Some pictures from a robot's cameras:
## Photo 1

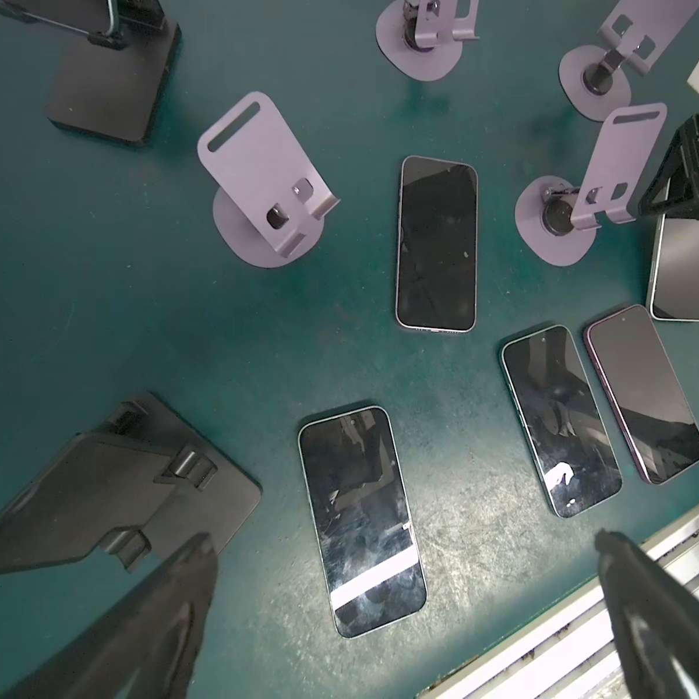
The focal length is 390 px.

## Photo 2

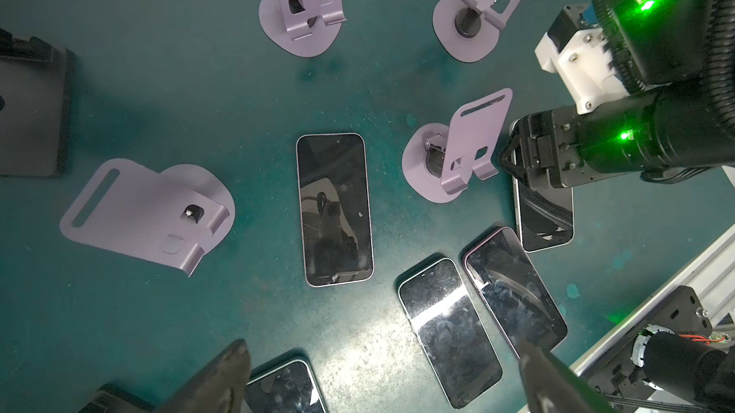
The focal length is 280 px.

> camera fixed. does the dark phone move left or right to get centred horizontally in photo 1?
left
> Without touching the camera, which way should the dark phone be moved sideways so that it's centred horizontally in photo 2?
left
